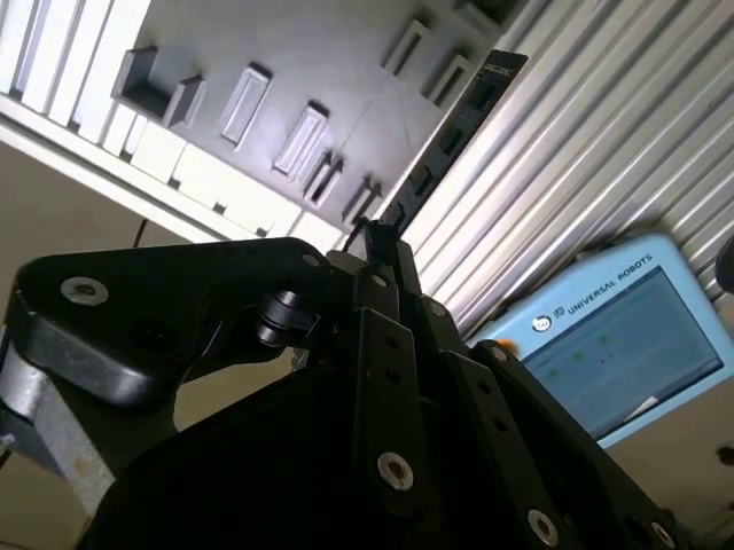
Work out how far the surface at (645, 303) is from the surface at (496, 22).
0.272m

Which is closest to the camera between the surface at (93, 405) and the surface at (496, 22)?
The surface at (93, 405)

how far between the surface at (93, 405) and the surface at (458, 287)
0.376m

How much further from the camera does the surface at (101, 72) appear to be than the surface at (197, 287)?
0.236m

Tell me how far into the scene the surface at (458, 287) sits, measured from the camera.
0.420m

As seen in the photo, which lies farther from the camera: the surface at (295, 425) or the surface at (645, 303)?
The surface at (645, 303)

